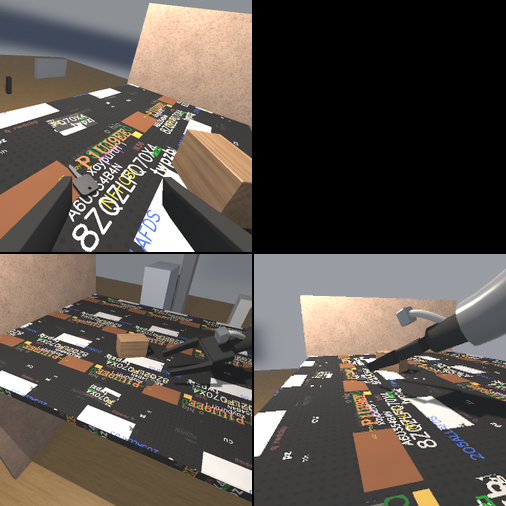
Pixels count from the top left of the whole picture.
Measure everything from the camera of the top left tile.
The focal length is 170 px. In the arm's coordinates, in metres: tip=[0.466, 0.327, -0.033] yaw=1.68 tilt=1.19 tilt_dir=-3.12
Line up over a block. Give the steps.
Block: pixel (220, 175)
Going straight down, the gripper lands at: (102, 233)
Gap right in the image ≈ 0.115 m
Gap up in the image ≈ 0.043 m
Image right, in the arm's axes = (cos(yaw), sin(yaw)) = (cos(1.68), sin(1.68)) = (-0.109, 0.994)
Image up, in the arm's axes = (-sin(yaw), cos(yaw)) = (-0.994, -0.109)
Move = gap right × image right + gap up × image up = 0.115 × (-0.109, 0.994) + 0.043 × (-0.994, -0.109) = (-0.055, 0.110) m
New position = tip + move = (0.466, 0.327) + (-0.055, 0.110) = (0.411, 0.437) m
Length of the move = √((-0.055)² + 0.110²) = 0.123 m
Lined up already (within 0.02 m)? 0.123 ≥ 0.02, so no
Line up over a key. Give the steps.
Key: pixel (83, 183)
Going straight down, the gripper lands at: (102, 233)
Gap right in the image ≈ -0.023 m
Gap up in the image ≈ 0.049 m
Image right, in the arm's axes = (cos(yaw), sin(yaw)) = (cos(1.68), sin(1.68)) = (-0.109, 0.994)
Image up, in the arm's axes = (-sin(yaw), cos(yaw)) = (-0.994, -0.109)
Move = gap right × image right + gap up × image up = -0.023 × (-0.109, 0.994) + 0.049 × (-0.994, -0.109) = (-0.046, -0.028) m
New position = tip + move = (0.466, 0.327) + (-0.046, -0.028) = (0.420, 0.299) m
Length of the move = √((-0.046)² + (-0.028)²) = 0.054 m
Lined up already (within 0.02 m)? 0.054 ≥ 0.02, so no
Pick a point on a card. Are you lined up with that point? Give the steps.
Card: pixel (71, 123)
Going straight down, the gripper lands at: (102, 233)
Gap right in the image ≈ -0.061 m
Gap up in the image ≈ 0.185 m
Image right, in the arm's axes = (cos(yaw), sin(yaw)) = (cos(1.68), sin(1.68)) = (-0.109, 0.994)
Image up, in the arm's axes = (-sin(yaw), cos(yaw)) = (-0.994, -0.109)
Move = gap right × image right + gap up × image up = -0.061 × (-0.109, 0.994) + 0.185 × (-0.994, -0.109) = (-0.177, -0.081) m
New position = tip + move = (0.466, 0.327) + (-0.177, -0.081) = (0.289, 0.246) m
Length of the move = √((-0.177)² + (-0.081)²) = 0.195 m
Lined up (within 0.02 m)? 0.195 ≥ 0.02, so no
